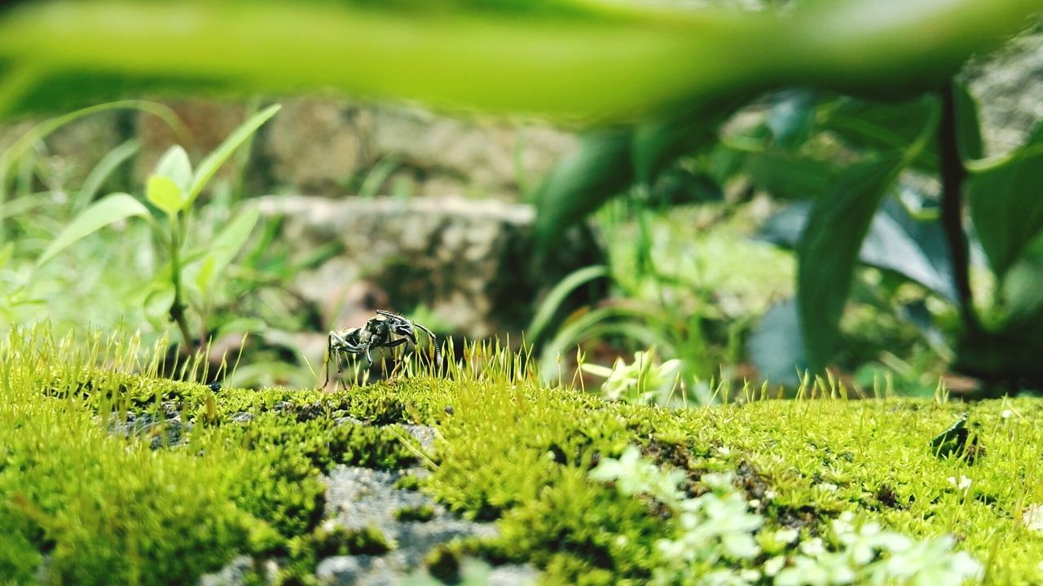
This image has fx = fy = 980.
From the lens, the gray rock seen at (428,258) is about 15.4 inches away.
